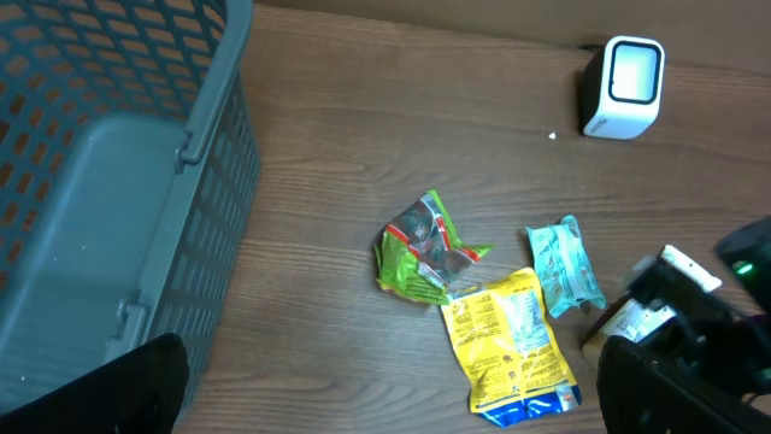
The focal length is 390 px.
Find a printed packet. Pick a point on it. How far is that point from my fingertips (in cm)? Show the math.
Where the fingertips would meet: at (383, 356), depth ≈ 9.5 cm
Printed packet: at (424, 257), depth ≈ 47.3 cm
Forward = object depth − fingertip depth = 47.3 − 9.5 = 37.8 cm
Right of the fingertips ≈ 4.5 cm
Down from the fingertips ≈ 1.4 cm
Distance = √(forward² + right² + down²) = √(37.8² + 4.5² + 1.4²) = 38.1 cm
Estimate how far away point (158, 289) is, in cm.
22.5
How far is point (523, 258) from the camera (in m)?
0.535
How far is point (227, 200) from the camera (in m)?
0.370
